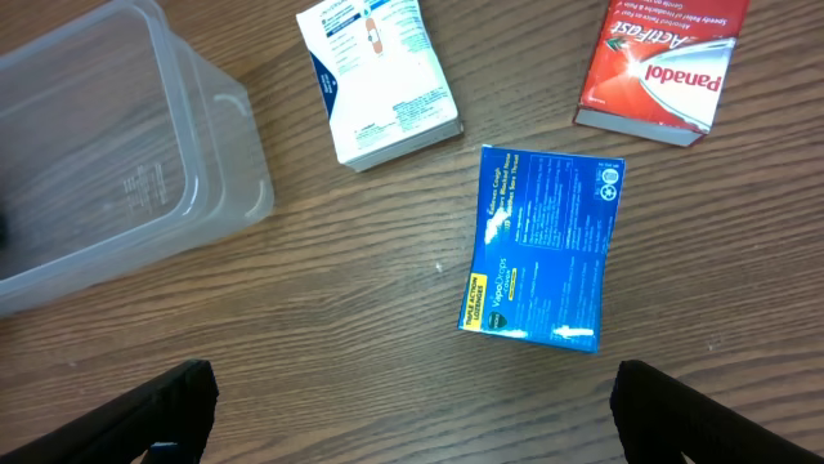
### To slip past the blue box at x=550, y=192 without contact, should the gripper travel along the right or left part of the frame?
left

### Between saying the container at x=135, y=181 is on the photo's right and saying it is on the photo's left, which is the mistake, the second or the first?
the first

